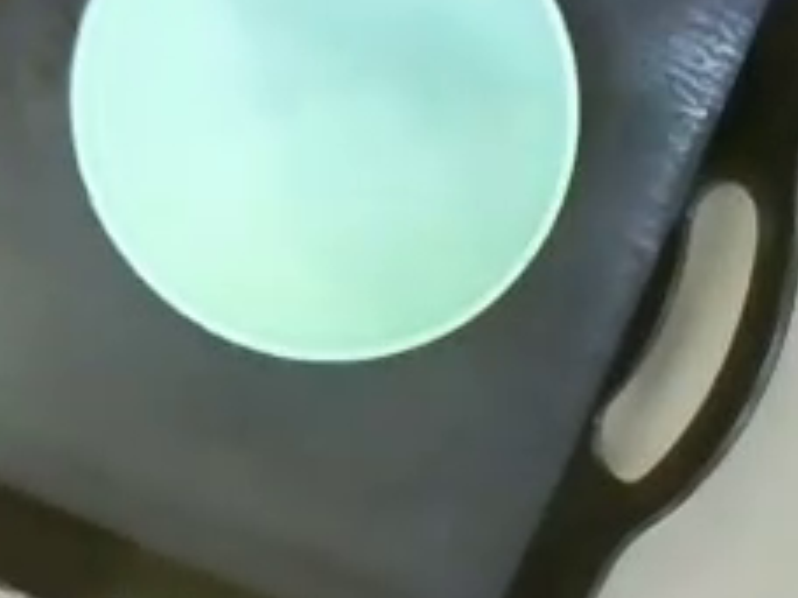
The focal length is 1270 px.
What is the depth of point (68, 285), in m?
0.35
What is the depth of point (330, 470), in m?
0.36
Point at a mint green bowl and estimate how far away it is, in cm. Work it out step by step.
Position in the image: (323, 75)
Endpoints: (71, 103), (575, 103)
Apparent size = 575 - 71 = 504 px
True size ~ 11.3 cm
Depth = focal length * true size / apparent size = 1270 * 11.3 / 504 = 28.5 cm
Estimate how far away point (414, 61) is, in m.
0.29
